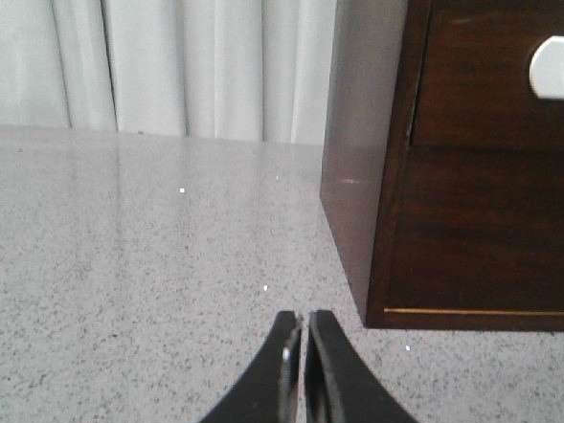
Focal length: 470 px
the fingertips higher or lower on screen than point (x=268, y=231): lower
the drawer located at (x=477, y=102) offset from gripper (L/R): right: 93mm
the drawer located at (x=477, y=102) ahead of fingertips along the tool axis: 159mm
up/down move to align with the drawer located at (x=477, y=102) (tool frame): up: 37mm
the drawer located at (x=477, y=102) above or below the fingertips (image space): above
